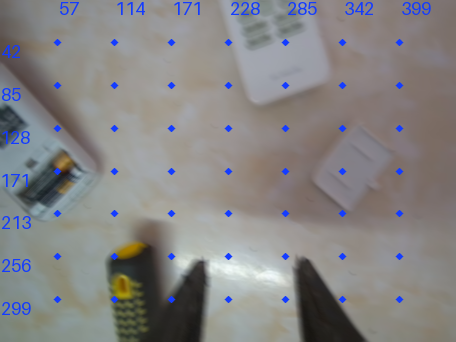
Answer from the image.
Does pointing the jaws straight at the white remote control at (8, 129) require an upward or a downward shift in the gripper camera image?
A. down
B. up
B
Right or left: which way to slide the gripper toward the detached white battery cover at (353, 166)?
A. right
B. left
A
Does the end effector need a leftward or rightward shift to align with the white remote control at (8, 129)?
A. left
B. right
A
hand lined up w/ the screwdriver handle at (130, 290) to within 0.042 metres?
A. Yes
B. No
B
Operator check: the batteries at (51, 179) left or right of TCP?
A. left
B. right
A
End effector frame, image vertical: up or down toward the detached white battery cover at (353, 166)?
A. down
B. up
B
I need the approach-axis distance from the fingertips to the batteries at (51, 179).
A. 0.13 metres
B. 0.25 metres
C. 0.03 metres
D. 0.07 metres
D
